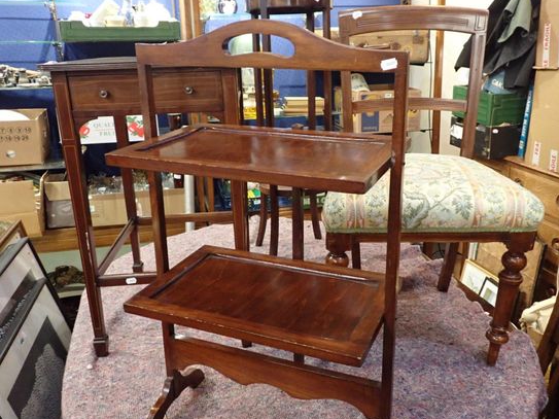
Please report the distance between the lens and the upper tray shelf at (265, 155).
1.47 meters

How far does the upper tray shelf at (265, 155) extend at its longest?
0.51 meters

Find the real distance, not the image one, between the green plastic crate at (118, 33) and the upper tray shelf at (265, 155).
1.63 meters

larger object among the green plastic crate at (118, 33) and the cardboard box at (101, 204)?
The cardboard box

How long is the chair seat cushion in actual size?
0.44 meters

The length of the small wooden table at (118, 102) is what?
0.65 meters

